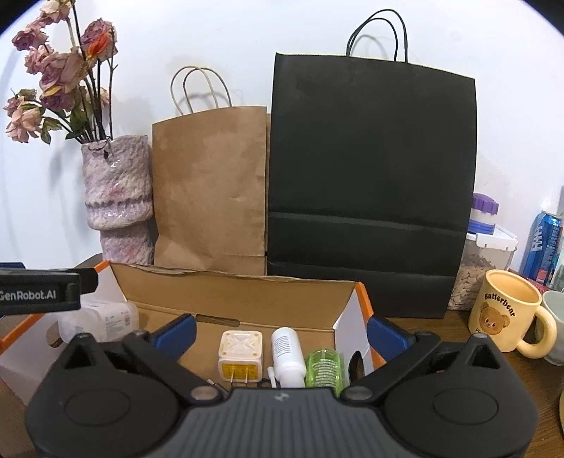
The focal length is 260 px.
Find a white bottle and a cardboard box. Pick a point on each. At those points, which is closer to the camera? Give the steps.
White bottle: at (287, 356), depth ~ 22.1 cm
Cardboard box: at (247, 299), depth ~ 29.5 cm
Compare the depths: 22.1 < 29.5
Answer: white bottle
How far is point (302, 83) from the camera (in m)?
0.25
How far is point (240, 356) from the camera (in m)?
0.22
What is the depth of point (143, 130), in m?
0.41
